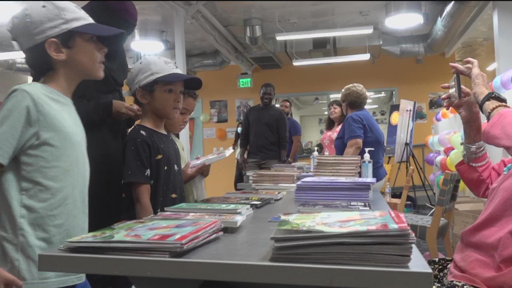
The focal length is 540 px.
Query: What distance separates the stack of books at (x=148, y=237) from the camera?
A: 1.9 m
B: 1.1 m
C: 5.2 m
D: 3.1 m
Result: B
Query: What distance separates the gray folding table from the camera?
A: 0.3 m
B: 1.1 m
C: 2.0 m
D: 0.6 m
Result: B
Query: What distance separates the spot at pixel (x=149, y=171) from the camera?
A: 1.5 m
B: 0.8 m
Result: A
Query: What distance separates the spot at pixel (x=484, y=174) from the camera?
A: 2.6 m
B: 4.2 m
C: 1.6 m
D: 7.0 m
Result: C
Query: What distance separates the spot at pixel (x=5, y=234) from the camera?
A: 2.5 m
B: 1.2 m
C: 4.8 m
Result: B
